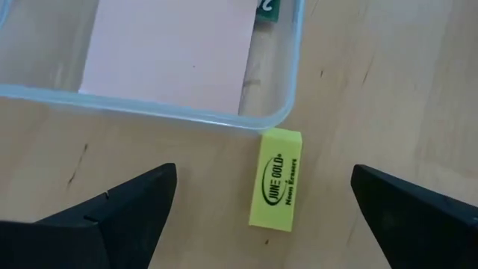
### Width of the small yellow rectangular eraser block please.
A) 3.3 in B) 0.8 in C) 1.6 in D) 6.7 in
B) 0.8 in

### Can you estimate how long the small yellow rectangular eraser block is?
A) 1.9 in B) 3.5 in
A) 1.9 in

